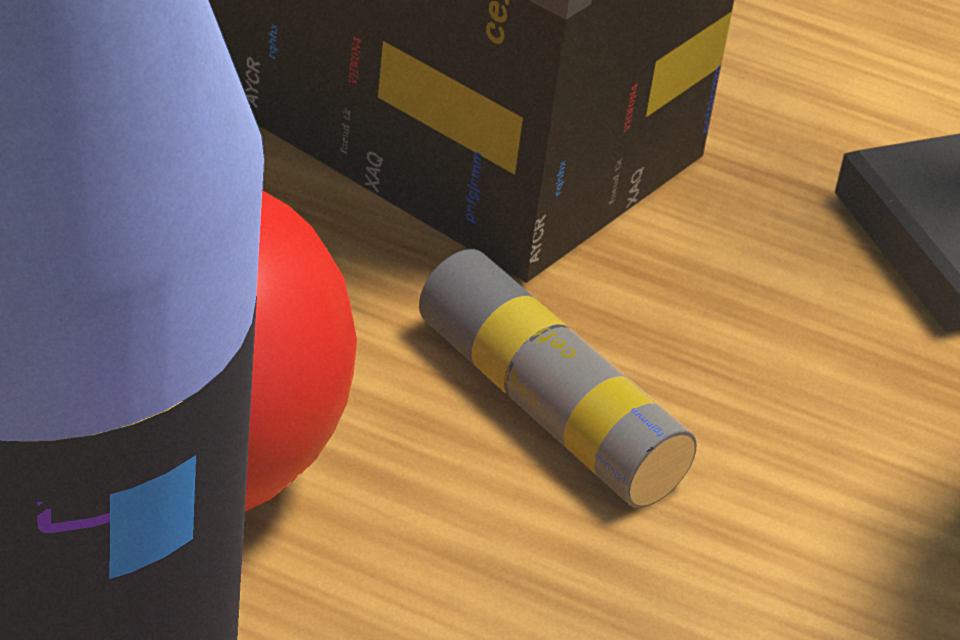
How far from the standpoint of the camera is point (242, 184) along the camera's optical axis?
302mm

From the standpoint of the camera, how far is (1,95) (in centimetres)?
27.6

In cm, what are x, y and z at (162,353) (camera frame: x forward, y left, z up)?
(30.0, 3.9, -0.4)

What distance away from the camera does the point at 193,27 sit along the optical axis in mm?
290

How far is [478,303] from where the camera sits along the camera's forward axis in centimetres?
48.4

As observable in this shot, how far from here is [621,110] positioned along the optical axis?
0.512 meters

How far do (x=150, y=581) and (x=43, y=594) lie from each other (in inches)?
0.59

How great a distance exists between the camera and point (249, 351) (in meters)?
0.324

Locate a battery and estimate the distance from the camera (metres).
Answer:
(558, 378), 0.470 metres

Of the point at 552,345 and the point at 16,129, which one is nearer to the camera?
the point at 16,129

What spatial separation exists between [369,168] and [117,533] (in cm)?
22.6

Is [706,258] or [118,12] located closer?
[118,12]

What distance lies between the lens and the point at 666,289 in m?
0.521

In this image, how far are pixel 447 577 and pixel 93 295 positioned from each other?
0.174 m

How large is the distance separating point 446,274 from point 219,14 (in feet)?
0.304

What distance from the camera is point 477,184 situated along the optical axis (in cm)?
51.2

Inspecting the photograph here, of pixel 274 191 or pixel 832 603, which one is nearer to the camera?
pixel 832 603

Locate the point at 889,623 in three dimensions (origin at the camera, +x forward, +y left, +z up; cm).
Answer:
(45.1, -7.6, -5.7)
